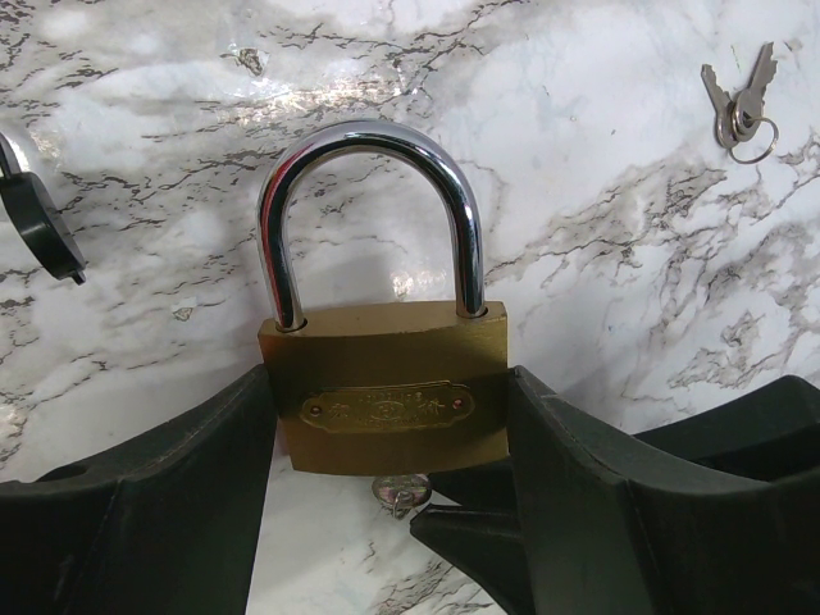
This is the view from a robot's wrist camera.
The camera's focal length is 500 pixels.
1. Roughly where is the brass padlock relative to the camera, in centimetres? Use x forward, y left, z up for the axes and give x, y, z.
(13.5, 0.7, -2.0)
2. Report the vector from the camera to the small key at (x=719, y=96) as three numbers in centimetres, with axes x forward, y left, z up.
(21.2, -13.1, 9.3)
